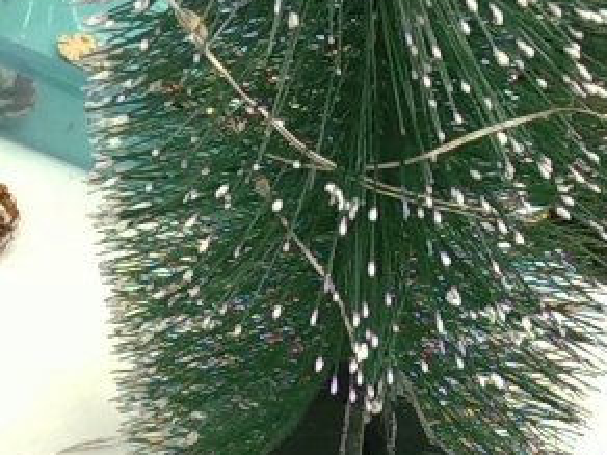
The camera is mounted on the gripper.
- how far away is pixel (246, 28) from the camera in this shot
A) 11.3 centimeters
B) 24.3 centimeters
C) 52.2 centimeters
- A
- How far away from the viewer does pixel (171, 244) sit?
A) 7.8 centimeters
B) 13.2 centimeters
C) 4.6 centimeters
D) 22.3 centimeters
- B
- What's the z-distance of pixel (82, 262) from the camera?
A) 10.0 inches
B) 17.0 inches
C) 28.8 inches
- B
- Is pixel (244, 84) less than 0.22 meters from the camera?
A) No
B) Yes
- B
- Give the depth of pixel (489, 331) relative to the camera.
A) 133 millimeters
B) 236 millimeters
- A
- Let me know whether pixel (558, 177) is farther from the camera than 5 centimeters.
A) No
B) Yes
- B
